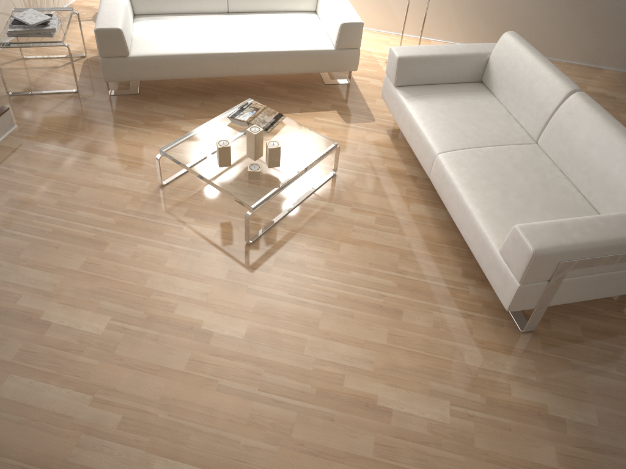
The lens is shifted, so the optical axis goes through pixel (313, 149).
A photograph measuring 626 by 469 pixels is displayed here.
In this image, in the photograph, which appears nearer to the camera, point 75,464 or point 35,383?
point 75,464

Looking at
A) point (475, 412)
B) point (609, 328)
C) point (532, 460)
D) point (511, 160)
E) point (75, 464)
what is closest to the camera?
point (75, 464)

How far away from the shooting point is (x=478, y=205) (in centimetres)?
258

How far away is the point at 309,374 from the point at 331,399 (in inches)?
5.3

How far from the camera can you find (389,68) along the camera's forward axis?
3461mm

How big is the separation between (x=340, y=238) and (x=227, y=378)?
95cm

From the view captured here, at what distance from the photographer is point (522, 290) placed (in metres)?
2.25

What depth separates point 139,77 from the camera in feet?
11.8

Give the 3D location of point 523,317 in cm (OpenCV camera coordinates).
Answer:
(100, 80, 254)

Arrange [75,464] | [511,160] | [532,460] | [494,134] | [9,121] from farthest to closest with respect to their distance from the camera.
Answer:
[9,121] > [494,134] > [511,160] > [532,460] > [75,464]

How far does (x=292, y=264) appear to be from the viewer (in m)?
2.70

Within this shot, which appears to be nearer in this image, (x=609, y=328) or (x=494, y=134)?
(x=609, y=328)

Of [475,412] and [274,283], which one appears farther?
[274,283]

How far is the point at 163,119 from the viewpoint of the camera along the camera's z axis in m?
3.60

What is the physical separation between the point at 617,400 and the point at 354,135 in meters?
2.05

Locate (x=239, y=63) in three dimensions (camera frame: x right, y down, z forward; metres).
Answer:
(-0.51, -0.59, 3.69)

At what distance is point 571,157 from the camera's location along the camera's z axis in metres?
2.74

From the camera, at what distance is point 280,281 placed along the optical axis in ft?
8.57

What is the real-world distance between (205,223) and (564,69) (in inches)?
135

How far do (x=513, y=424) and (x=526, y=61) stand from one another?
77.2 inches

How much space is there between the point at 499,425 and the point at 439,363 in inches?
12.8

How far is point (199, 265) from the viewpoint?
8.69 ft

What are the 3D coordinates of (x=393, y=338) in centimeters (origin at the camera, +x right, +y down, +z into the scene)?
(36, 85, 241)
